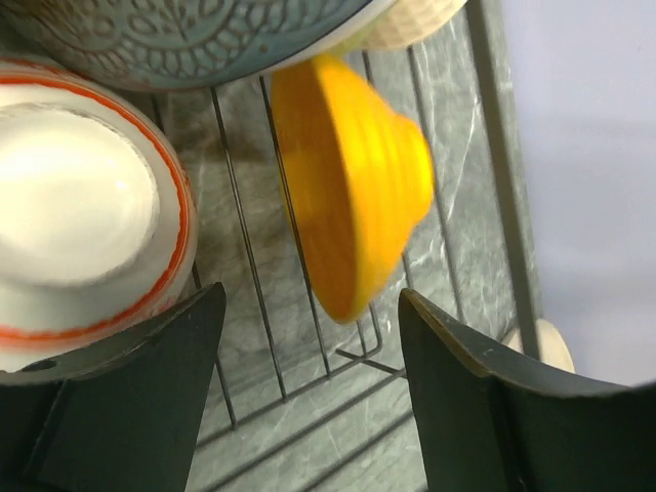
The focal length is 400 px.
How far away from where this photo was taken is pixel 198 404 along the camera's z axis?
0.401ft

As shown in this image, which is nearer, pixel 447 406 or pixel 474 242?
pixel 447 406

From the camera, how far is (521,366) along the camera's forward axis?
0.078 metres

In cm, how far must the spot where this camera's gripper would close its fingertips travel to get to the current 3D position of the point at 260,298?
9.0

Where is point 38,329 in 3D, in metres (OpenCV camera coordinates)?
(-0.073, 0.020, 0.100)

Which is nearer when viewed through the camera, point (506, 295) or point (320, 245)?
point (320, 245)

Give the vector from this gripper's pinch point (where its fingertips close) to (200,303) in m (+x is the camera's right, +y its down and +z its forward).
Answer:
(-0.033, -0.001, -0.025)

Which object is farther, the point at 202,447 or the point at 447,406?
the point at 202,447

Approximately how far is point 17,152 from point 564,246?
1.734ft

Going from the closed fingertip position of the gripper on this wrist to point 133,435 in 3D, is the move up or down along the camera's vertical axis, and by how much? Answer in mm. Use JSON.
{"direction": "down", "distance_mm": 21}

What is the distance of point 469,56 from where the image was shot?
1.312ft

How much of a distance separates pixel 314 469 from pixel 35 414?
228mm

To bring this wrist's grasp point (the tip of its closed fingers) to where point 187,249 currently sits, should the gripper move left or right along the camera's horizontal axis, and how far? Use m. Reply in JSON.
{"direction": "left", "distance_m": 0.046}

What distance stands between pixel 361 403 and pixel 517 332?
21.6cm

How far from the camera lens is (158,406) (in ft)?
0.308

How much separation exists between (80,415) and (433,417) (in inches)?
3.06

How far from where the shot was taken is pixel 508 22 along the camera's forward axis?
48.0cm

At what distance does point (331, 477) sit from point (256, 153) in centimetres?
21.0

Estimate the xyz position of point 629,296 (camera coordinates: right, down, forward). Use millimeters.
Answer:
(335, 53, 438)

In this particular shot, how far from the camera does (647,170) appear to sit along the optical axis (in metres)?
0.407

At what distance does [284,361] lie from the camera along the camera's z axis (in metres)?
0.240

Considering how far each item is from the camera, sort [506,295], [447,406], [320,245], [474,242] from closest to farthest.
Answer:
[447,406], [320,245], [474,242], [506,295]

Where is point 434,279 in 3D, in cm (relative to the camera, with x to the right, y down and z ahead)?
(9.1, 2.6, 33.9)

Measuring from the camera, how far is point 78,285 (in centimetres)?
10.5

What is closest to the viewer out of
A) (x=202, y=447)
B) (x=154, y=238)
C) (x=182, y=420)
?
(x=182, y=420)

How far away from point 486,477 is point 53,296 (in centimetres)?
10.7

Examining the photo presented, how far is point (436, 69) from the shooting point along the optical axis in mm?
360
